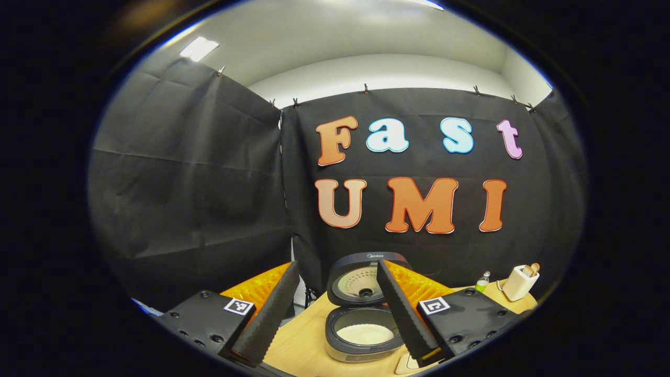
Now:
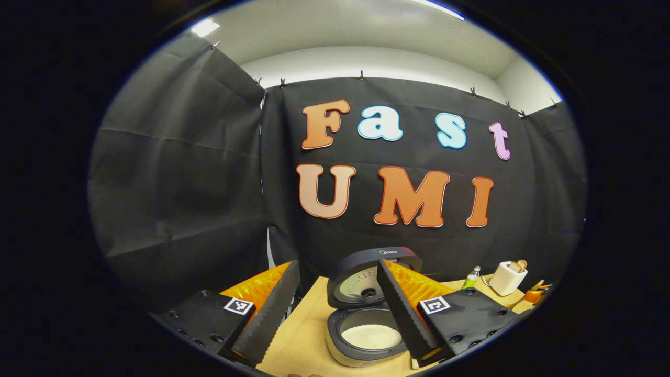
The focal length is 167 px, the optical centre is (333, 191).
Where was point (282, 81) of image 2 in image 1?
[295, 101]
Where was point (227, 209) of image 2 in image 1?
[254, 220]
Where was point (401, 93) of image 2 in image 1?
[404, 103]
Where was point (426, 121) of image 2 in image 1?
[431, 129]
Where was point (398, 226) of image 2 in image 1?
[409, 234]
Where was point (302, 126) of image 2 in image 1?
[317, 144]
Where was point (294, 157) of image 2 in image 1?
[312, 173]
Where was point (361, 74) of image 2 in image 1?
[365, 88]
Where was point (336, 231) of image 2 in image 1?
[352, 240]
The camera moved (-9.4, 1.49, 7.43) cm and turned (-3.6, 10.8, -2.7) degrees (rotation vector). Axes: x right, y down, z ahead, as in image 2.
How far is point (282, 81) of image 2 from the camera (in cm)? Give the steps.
Same point in image 1: (295, 101)
Lens distortion: too large to triangulate
Depth by eye ≈ 97.2 cm
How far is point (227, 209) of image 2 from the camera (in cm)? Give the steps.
Same point in image 1: (254, 220)
Lens distortion: too large to triangulate
Depth by eye ≈ 70.4 cm
